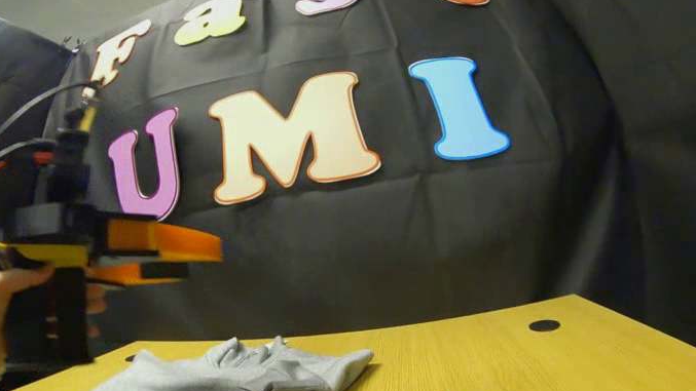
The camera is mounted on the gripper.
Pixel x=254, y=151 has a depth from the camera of 73.3 cm.
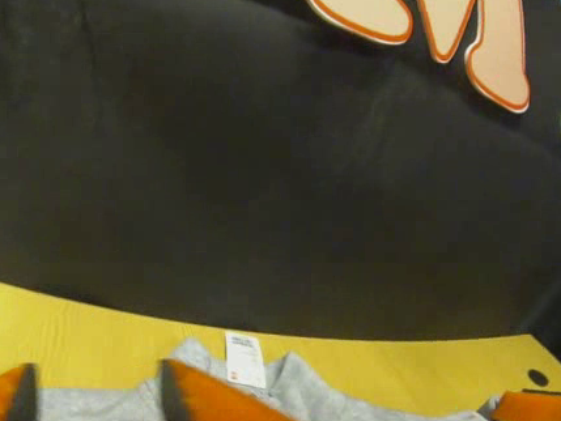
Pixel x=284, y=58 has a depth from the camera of 31.2 cm.
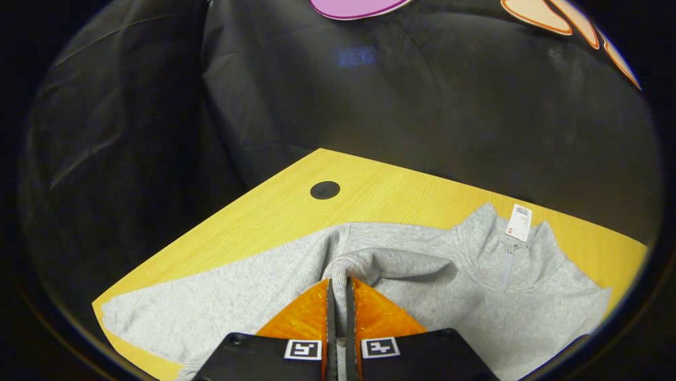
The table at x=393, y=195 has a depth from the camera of 37.9 cm.
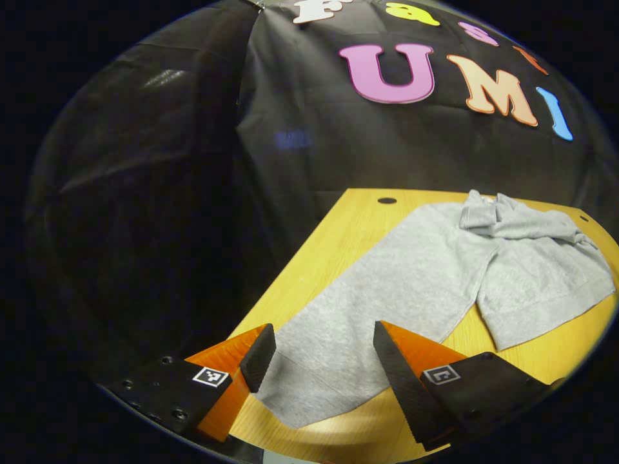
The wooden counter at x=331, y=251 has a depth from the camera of 32.3 cm.
